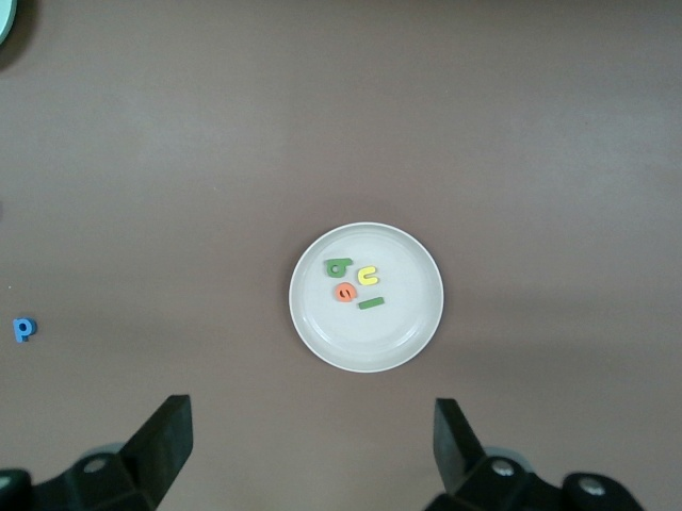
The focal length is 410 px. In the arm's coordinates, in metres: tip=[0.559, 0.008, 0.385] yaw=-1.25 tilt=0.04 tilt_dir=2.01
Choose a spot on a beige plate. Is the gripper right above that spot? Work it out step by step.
Beige plate: pixel (396, 333)
Where the gripper would land: (343, 267)
Gap right in the image ≈ 0.071 m
Gap up in the image ≈ -0.091 m
Image right, in the arm's axes = (cos(yaw), sin(yaw)) = (cos(-1.25), sin(-1.25)) = (0.315, -0.949)
Image up, in the arm's axes = (-sin(yaw), cos(yaw)) = (0.949, 0.315)
Move = gap right × image right + gap up × image up = 0.071 × (0.315, -0.949) + (-0.091) × (0.949, 0.315) = (-0.064, -0.096) m
Target = tip + move = (0.559, 0.008) + (-0.064, -0.096) = (0.495, -0.088) m
Length of the move = √((-0.064)² + (-0.096)²) = 0.115 m
Lined up (within 0.02 m)? 0.115 ≥ 0.02, so no
